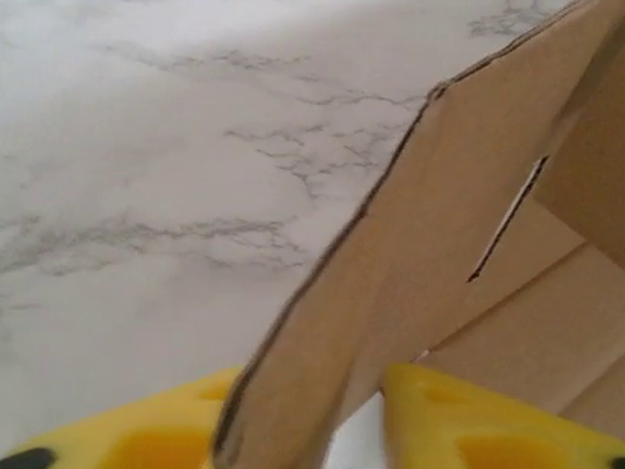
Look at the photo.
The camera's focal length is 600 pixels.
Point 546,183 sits 5 in from the camera.
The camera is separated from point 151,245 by 10 in.
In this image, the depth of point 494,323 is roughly 10 in.
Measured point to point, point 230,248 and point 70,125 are 4 in apart.
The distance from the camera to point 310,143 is 11 in.
